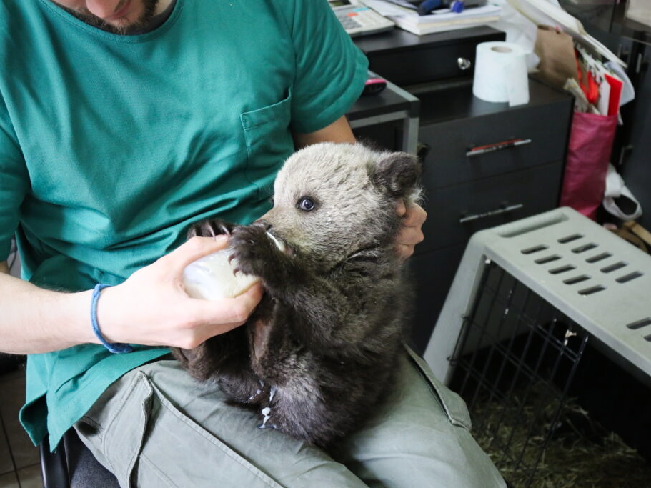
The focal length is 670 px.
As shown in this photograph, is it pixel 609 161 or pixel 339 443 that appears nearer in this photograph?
pixel 339 443

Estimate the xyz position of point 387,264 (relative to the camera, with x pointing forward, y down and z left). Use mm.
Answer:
(1241, 38, -114)

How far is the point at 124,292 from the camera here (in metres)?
1.00

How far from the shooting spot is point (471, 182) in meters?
2.21

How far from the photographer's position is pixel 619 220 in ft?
8.26

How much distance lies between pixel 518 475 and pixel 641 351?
0.80m

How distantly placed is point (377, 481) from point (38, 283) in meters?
0.70

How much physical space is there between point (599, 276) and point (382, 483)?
0.85m

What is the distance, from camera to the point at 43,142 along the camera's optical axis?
3.54ft

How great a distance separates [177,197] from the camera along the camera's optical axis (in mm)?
1230

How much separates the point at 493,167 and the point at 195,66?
1287 millimetres

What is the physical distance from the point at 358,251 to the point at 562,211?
99cm

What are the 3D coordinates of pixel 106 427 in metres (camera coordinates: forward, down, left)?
(1.20, 0.33, 0.39)

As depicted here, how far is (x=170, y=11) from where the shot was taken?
3.86 feet

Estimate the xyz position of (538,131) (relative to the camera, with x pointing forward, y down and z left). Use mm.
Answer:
(2247, -375, -708)

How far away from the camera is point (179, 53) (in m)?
1.18

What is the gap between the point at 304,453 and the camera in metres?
1.14

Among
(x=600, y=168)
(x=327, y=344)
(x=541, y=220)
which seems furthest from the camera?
(x=600, y=168)

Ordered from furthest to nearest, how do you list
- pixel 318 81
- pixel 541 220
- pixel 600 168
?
pixel 600 168, pixel 541 220, pixel 318 81

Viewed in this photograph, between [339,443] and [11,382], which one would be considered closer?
[339,443]

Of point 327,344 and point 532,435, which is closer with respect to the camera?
point 327,344

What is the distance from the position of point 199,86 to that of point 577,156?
160 centimetres

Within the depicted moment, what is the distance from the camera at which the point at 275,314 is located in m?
1.08
